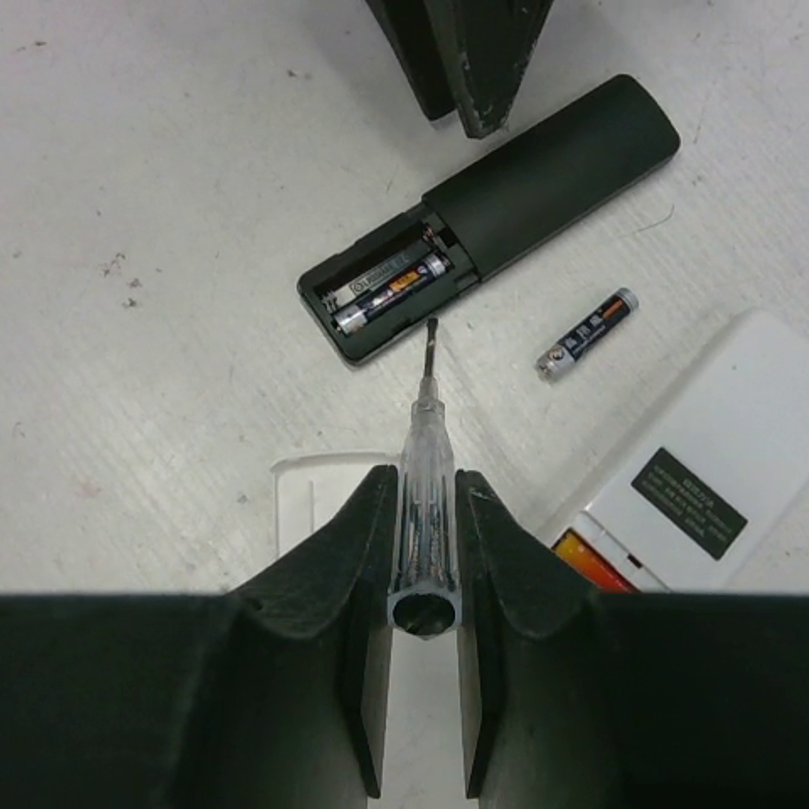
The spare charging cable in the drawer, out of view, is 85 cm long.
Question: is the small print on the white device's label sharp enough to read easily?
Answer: No, the small print is too blurry to read easily.

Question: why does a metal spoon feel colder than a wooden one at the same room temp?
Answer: Metal conducts heat away from your hand faster than wood does.

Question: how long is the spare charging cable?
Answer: The spare charging cable is 85 cm long.

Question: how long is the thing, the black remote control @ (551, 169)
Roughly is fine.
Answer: The longest side of the black remote control @ (551, 169) is approximately 150 mm.

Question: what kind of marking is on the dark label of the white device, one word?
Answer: text

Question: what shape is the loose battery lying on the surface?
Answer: a slim cylinder

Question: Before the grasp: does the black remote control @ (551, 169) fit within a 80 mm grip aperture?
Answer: yep

